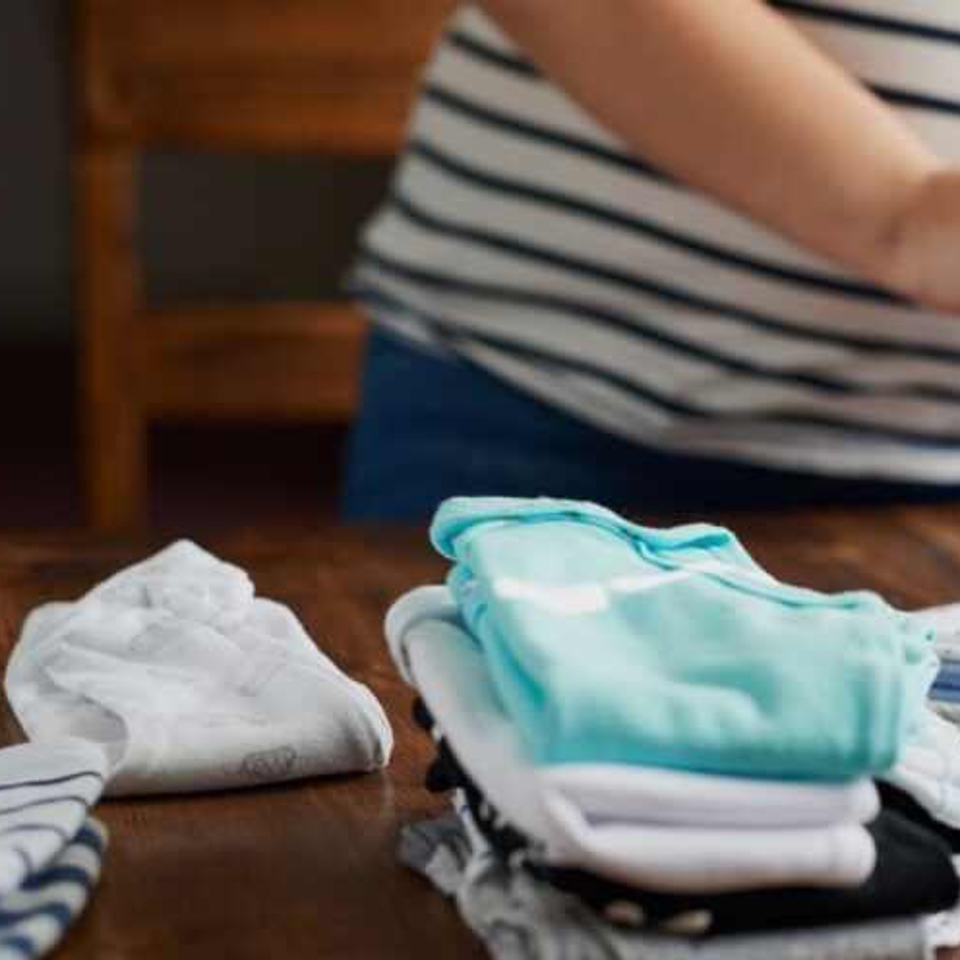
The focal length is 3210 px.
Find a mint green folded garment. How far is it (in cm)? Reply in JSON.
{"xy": [676, 645], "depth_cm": 94.1}
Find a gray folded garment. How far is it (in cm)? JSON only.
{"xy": [647, 959], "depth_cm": 91.4}
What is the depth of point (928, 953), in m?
0.946
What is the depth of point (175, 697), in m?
1.073
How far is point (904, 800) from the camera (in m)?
0.981
